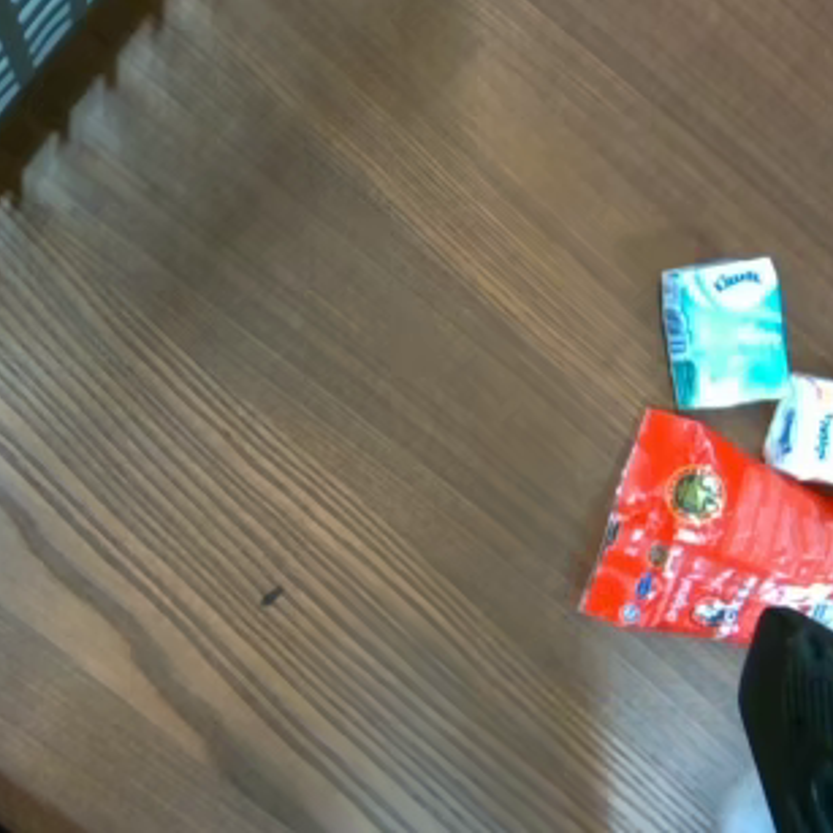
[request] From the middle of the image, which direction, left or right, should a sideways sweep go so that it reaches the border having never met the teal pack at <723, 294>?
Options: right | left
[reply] left
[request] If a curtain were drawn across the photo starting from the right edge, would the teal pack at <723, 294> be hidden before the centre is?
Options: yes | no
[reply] yes
